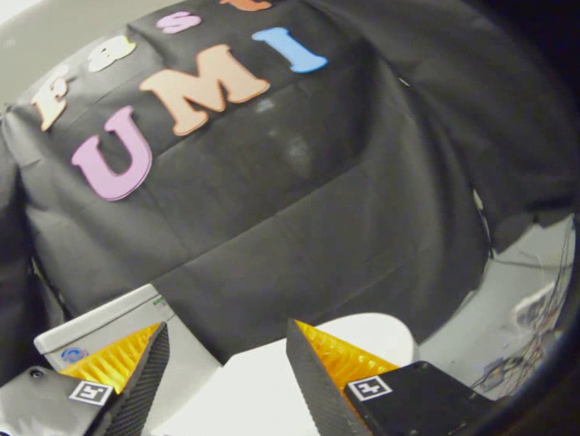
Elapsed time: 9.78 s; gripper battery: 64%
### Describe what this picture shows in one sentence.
A two-fingered gripper with orange inner pads reaches toward pale objects in front of a black cloth backdrop with colourful letters spelling "Fast UMI".

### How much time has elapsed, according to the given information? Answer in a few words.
9.78 seconds

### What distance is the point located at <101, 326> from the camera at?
About 30.0 centimeters.

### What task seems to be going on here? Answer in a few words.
A gripper approaching pale objects

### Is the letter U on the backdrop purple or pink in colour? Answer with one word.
Yes

